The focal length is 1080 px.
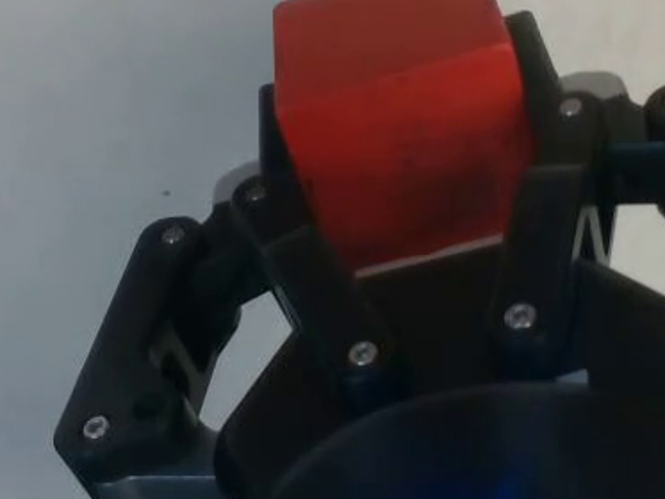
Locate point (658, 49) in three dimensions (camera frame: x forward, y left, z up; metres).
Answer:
(0.388, -0.114, 0.070)

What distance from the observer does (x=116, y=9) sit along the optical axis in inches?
14.66

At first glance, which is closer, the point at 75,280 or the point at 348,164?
the point at 348,164

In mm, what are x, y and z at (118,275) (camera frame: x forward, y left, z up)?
(444, 89, -11)

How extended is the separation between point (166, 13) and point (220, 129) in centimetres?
5.0

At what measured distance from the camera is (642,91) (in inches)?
15.68

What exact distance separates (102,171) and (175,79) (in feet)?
0.167

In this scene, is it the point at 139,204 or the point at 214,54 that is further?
the point at 139,204

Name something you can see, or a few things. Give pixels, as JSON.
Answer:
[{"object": "cube", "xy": [402, 102]}]

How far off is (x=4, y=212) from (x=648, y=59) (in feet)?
0.815

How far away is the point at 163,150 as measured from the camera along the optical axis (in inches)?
16.05

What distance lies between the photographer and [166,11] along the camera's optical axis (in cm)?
37.3

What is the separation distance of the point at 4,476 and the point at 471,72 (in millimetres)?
410

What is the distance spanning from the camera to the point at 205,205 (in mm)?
424

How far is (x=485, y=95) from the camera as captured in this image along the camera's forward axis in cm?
18.1

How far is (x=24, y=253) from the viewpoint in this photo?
0.437 metres

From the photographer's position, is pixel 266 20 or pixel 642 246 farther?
pixel 642 246

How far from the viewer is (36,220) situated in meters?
0.427
